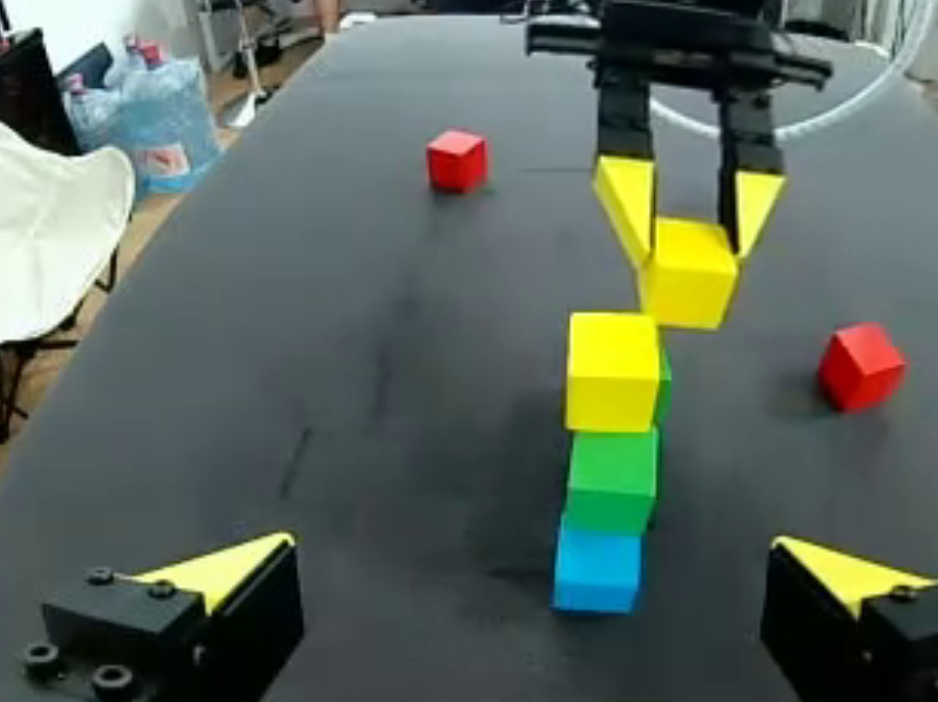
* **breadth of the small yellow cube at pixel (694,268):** 35 millimetres
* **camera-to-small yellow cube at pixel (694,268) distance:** 226 millimetres
